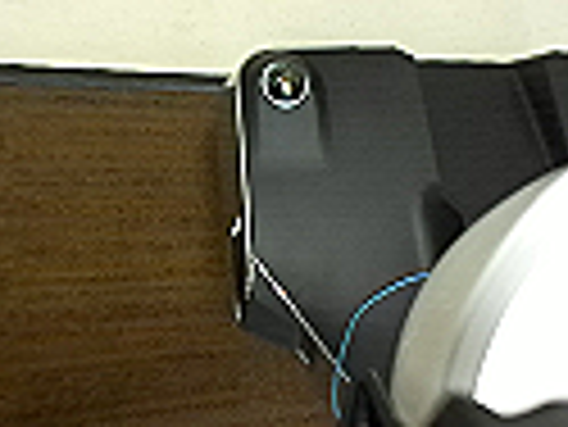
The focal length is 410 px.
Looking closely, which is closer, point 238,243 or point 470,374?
point 470,374

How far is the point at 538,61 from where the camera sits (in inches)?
21.62

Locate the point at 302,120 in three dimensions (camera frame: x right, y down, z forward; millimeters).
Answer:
(21, -106, 468)

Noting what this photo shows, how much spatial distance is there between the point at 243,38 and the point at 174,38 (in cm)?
12.0

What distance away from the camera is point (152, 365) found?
0.665 metres

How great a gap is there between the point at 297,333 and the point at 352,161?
0.645 ft

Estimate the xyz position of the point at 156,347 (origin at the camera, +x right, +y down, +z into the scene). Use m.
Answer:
(-0.197, 0.211, 0.668)

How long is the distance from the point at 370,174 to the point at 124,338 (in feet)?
1.532

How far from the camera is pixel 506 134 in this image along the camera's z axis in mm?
542

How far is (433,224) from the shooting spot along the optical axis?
0.443 meters

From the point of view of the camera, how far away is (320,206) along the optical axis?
1.450 feet

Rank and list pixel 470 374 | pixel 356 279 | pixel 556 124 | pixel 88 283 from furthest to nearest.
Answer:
1. pixel 88 283
2. pixel 556 124
3. pixel 356 279
4. pixel 470 374

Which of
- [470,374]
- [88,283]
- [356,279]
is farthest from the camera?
[88,283]

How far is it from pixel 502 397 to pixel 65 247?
67.5 cm

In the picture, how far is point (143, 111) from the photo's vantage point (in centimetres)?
72.7

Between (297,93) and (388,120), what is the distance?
0.366 ft

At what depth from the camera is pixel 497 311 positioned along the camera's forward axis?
129mm

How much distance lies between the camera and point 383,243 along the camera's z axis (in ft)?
1.429

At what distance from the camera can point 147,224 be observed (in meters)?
0.686

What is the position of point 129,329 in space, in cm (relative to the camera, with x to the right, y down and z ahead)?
(-23.9, 18.2, 67.0)

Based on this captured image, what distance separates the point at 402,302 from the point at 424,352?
0.930 feet

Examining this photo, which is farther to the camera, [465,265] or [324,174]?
[324,174]

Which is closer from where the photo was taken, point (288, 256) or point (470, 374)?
point (470, 374)
